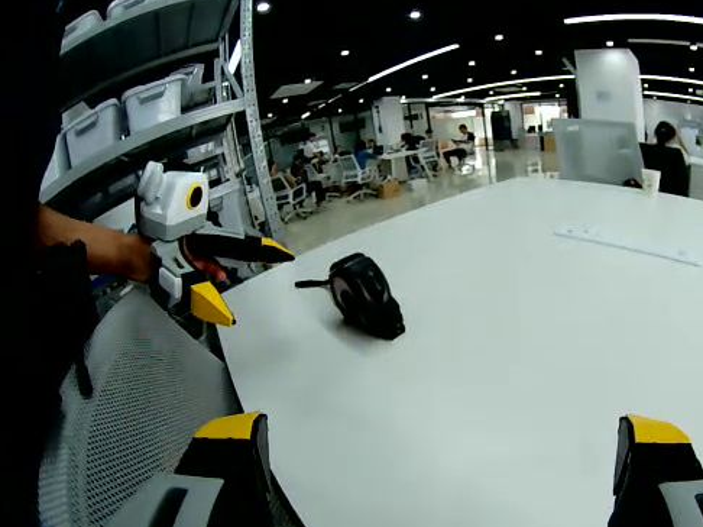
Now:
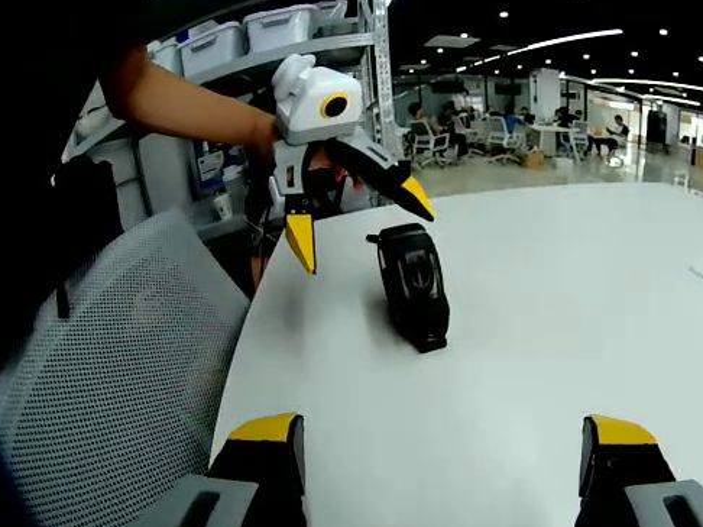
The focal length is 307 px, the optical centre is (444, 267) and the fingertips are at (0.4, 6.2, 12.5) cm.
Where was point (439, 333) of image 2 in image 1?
[399, 322]
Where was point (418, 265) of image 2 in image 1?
[374, 277]
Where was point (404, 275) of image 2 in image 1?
[364, 287]
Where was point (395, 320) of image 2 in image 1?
[361, 324]
